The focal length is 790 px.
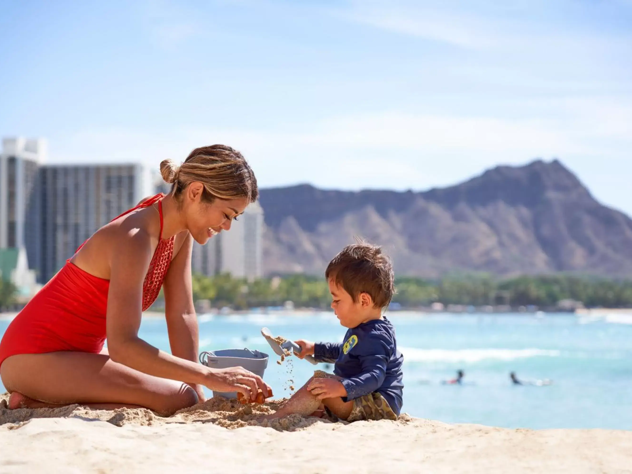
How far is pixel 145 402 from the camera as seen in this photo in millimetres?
3624

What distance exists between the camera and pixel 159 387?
365 cm

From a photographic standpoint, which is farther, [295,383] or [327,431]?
[295,383]

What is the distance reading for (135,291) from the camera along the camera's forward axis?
3258mm

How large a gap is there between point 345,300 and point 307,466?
1.05m

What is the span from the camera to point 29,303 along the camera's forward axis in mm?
3669

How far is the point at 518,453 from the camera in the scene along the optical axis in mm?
2850

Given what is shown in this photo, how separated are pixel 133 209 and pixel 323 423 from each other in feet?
4.30

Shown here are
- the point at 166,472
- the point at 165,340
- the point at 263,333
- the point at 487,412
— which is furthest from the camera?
the point at 165,340

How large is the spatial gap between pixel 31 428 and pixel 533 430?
200 centimetres

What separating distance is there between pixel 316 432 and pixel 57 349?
1254 mm

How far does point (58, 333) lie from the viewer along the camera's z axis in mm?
3541

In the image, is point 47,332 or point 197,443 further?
point 47,332

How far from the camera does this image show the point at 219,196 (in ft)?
11.3

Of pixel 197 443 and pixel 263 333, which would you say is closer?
pixel 197 443

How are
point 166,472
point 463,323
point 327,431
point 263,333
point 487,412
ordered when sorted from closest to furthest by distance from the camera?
point 166,472
point 327,431
point 263,333
point 487,412
point 463,323

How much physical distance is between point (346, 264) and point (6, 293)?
7028 cm

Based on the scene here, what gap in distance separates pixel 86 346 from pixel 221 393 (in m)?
0.68

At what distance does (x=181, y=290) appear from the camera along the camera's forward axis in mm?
4017

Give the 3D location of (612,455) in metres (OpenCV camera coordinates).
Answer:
(1.05, 0.77, 2.77)

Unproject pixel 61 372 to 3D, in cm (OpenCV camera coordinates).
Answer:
(-113, 60, 348)

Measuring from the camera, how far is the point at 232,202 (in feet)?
11.4

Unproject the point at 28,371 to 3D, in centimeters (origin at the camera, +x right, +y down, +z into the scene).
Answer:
(-128, 60, 350)
